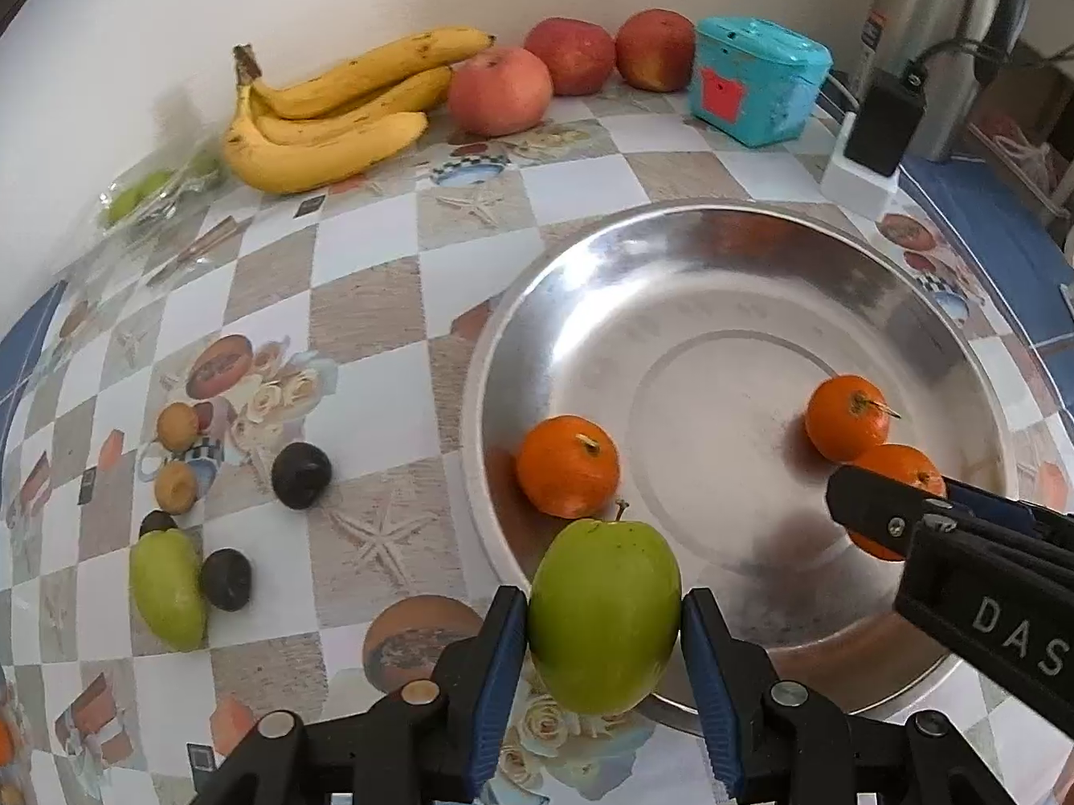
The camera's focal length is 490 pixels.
> Using top-left origin pixel coordinates, which of the green pear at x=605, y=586 or the tangerine at x=569, y=463 has the maximum vertical coordinate?
A) the tangerine B) the green pear
B
> If the photo were rotated 360 degrees, which side would the teal box at x=757, y=75 end up on, right or left?
A) right B) left
A
